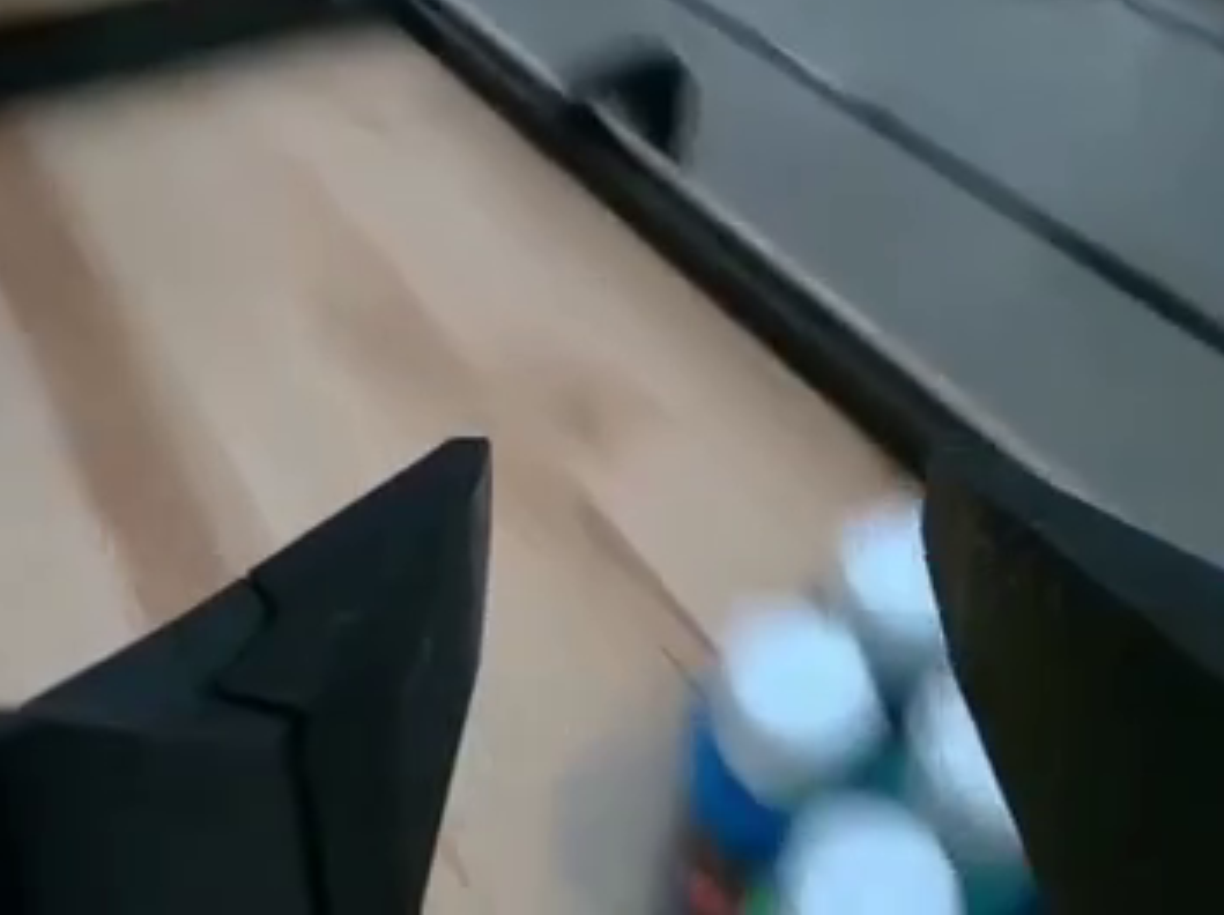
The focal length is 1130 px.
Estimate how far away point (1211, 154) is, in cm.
234.8
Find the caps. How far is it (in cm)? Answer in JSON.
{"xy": [809, 698], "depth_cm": 19.0}
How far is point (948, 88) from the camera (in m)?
2.468
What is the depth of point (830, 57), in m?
2.540
